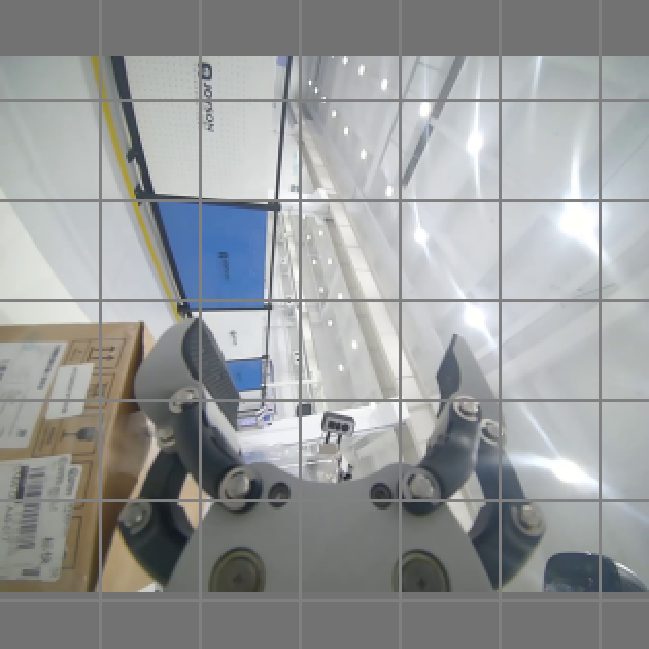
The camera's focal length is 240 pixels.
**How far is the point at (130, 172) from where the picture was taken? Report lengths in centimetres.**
179

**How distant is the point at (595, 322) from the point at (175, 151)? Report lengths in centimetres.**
561

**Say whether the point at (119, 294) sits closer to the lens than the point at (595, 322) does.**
Yep

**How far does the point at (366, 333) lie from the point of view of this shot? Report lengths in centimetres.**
936

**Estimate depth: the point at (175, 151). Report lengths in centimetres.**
178

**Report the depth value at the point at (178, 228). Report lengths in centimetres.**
226

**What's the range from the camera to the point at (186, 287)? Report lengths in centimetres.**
284

